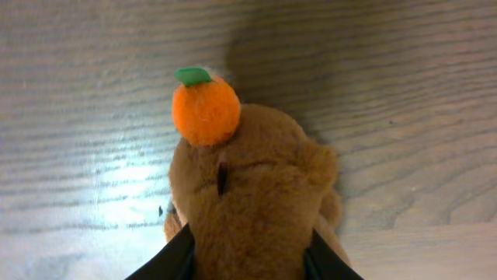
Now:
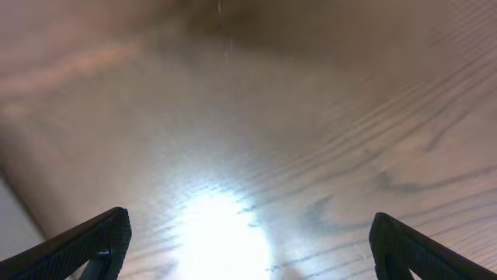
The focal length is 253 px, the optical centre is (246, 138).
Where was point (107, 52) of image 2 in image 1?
out of view
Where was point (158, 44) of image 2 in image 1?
out of view
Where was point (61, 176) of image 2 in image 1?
out of view
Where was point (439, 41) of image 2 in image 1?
[331, 79]
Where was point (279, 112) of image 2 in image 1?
[11, 92]
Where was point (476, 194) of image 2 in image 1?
out of view
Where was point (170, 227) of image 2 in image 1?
out of view
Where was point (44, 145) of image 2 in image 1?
out of view
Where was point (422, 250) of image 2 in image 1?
on the gripper
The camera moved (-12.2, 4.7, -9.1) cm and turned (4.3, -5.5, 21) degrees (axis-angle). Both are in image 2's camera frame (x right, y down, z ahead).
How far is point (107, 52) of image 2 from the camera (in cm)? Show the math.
Match in image 1: out of view, so can't triangulate
Depth by eye ~ 19.9 cm
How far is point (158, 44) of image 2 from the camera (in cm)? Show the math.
Match in image 1: out of view, so can't triangulate
Depth by eye ~ 20.0 cm
